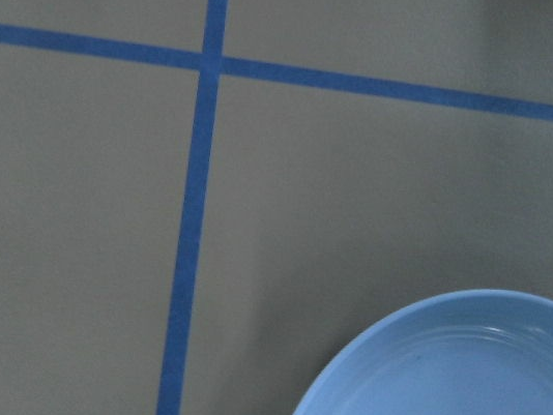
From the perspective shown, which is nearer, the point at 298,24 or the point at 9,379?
the point at 9,379

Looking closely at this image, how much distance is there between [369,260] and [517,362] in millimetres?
83

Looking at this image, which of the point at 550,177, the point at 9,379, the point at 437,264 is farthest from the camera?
the point at 550,177

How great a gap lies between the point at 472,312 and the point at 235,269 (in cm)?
10.8

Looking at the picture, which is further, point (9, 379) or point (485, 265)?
point (485, 265)

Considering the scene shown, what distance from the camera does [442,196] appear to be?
0.815 ft

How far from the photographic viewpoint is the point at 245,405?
0.213 meters

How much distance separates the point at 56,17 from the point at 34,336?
14.8cm

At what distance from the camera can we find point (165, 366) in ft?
0.688

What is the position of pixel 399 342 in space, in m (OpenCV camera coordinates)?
(0.055, 0.060, 0.218)

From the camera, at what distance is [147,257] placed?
0.708 feet

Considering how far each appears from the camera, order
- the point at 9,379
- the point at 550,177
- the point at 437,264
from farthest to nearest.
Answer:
the point at 550,177 → the point at 437,264 → the point at 9,379

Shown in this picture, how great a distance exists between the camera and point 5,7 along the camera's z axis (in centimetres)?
22.2

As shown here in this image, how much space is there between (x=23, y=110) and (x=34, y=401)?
0.128 metres

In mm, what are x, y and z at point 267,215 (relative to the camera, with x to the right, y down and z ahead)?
(-4, 4, 229)

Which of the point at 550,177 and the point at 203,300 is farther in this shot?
the point at 550,177

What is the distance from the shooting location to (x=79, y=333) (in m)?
0.205

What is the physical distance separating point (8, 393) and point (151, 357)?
59 mm

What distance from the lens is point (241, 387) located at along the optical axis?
214 mm

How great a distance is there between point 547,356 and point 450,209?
0.080 meters

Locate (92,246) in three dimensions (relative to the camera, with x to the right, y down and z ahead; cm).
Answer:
(-8.2, 1.8, 21.2)

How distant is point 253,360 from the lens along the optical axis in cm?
21.7

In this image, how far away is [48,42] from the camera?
22.3 cm
